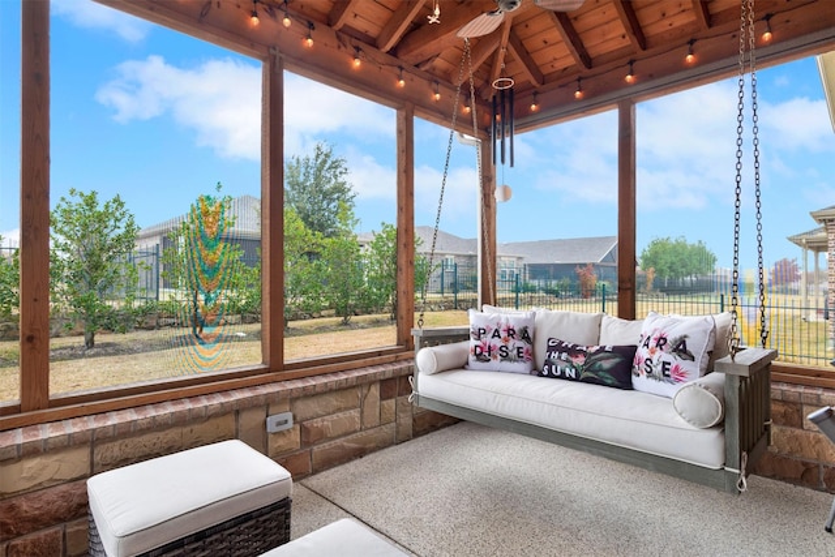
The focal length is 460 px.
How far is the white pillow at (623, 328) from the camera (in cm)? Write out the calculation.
Endpoints: (600, 330), (641, 330)
Physical span ≈ 27.7 cm
Span in pixels = 641 - 600 = 41 px
Depth = focal length × physical span / span in pixels = 460 × 27.7 / 41 = 310.8 cm
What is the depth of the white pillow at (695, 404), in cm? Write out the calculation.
Endpoints: (708, 373), (708, 428)
Physical span ≈ 24.2 cm
Span in pixels = 428 - 373 = 55 px
Depth = focal length × physical span / span in pixels = 460 × 24.2 / 55 = 202.4 cm
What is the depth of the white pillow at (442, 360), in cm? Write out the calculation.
Endpoints: (415, 363), (468, 354)
Physical span ≈ 37.5 cm
Span in pixels = √((468 - 415)² + (363 - 354)²) = 54 px
Depth = focal length × physical span / span in pixels = 460 × 37.5 / 54 = 319.4 cm
